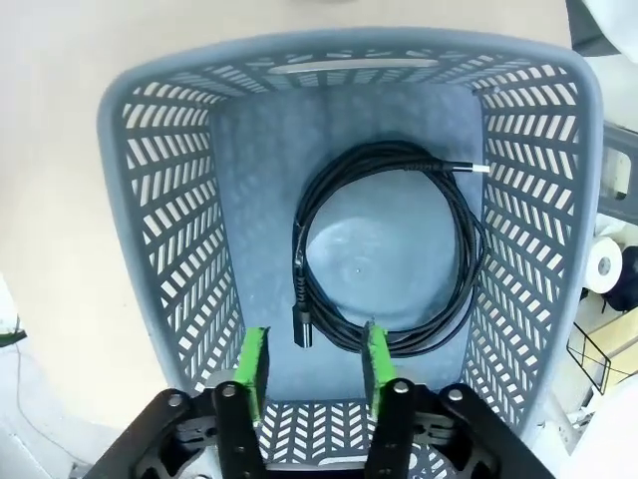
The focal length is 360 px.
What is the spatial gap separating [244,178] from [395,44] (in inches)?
6.47

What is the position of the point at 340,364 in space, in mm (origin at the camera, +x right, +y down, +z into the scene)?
(20, 108, 321)

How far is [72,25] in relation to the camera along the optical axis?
212mm

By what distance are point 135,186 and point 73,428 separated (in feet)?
8.061

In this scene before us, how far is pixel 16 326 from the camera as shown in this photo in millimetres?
493

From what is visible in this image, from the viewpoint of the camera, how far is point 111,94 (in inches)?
4.75

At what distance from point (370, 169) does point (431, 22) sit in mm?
121

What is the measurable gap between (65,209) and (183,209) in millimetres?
172

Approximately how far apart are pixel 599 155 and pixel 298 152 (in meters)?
0.192

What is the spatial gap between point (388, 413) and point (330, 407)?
26.3 cm

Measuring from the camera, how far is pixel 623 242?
45.25 inches

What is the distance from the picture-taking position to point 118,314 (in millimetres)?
314

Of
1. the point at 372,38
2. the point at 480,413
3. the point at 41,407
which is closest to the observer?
the point at 480,413

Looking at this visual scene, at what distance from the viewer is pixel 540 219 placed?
0.182m

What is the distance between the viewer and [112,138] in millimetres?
129

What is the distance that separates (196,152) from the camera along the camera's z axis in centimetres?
21.9

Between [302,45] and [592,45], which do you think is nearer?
[302,45]

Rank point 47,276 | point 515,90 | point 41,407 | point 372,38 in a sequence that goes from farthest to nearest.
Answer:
point 41,407 → point 47,276 → point 515,90 → point 372,38

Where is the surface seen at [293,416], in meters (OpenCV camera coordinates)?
(-0.024, 0.162, 0.320)

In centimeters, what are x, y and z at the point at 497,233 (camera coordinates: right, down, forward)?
(12.9, -1.1, 23.8)

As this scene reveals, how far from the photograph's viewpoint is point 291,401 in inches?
13.30

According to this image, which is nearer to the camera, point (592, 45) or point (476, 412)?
point (476, 412)
